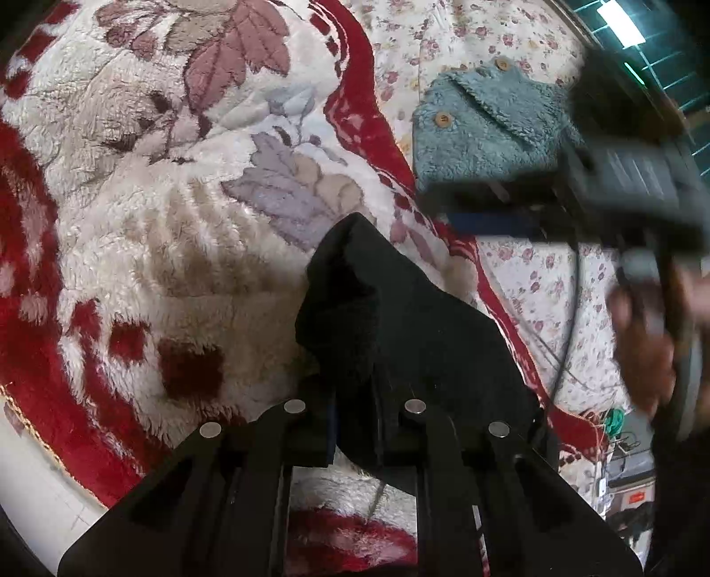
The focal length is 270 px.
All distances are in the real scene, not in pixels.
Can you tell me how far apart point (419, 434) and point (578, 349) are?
0.69m

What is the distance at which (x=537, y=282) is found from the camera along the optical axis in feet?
1.46

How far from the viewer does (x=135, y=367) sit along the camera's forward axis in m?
0.09

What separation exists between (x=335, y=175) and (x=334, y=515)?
25.8cm

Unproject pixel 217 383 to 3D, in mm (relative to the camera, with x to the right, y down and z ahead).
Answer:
(-59, 41, 106)

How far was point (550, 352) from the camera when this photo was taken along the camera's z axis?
494mm

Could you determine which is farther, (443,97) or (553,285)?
(553,285)

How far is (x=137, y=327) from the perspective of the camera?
0.09 meters

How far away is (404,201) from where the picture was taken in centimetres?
30.3

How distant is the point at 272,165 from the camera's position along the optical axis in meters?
0.19

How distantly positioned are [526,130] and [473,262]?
268mm

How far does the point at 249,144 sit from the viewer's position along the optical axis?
7.18 inches

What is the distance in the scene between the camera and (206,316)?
114 millimetres

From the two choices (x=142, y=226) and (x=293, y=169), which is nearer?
(x=142, y=226)

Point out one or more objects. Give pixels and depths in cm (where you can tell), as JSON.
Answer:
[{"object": "black pants", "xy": [399, 320]}, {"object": "flowered bedsheet", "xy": [532, 275], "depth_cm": 44.1}]

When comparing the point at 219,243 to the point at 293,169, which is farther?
the point at 293,169

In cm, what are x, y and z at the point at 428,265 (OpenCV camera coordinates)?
(7.7, -2.5, 26.7)
